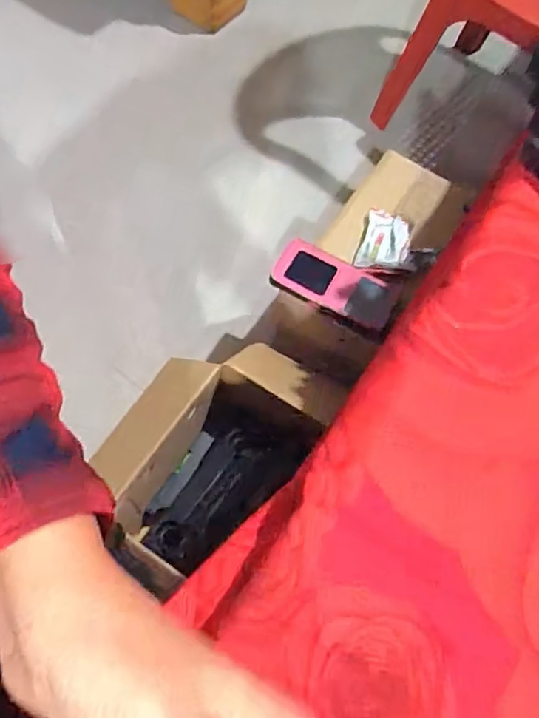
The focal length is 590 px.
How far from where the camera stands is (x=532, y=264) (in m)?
0.45

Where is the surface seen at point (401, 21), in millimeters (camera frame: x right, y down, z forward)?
(442, -1129, 1921)

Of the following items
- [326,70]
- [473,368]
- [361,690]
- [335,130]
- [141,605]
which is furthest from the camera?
[326,70]

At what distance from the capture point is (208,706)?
0.20m

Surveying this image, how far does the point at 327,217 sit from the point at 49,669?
1.05m

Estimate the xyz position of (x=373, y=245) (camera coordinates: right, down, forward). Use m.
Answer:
(0.149, -0.163, 0.841)

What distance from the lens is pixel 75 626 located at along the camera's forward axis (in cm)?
19.6

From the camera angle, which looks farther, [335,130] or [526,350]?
[335,130]

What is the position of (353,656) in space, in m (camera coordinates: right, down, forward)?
(0.045, 0.158, 0.318)

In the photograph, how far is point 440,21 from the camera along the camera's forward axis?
1.18 metres

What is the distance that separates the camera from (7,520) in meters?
0.22

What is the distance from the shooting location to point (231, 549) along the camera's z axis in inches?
15.74

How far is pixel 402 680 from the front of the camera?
320mm

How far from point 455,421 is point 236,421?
0.47 metres

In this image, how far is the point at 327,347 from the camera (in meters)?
0.80

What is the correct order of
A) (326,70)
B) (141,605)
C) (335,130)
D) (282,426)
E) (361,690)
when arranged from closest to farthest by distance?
1. (141,605)
2. (361,690)
3. (282,426)
4. (335,130)
5. (326,70)

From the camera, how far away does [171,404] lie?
0.72 m

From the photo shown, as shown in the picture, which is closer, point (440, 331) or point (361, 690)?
point (361, 690)

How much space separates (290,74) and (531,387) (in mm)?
1493

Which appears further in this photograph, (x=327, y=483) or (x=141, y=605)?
(x=327, y=483)

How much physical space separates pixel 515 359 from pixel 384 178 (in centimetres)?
64.9

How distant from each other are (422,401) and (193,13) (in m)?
1.37
